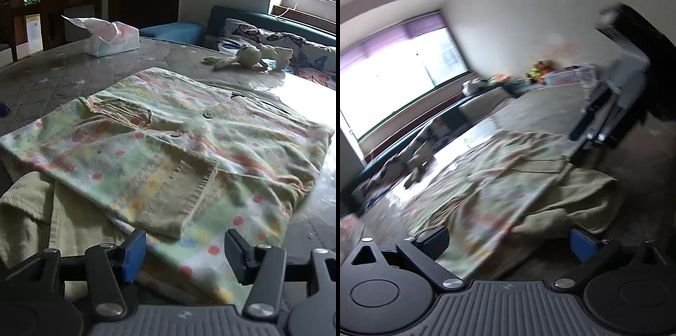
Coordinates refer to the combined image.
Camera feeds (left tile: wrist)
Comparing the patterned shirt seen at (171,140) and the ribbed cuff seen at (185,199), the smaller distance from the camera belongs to the ribbed cuff.
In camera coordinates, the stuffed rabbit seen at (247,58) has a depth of 526 mm.
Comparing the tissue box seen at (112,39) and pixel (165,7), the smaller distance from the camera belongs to the tissue box seen at (112,39).
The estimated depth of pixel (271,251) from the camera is 89 mm.
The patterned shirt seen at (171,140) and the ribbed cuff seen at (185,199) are 91 mm apart.
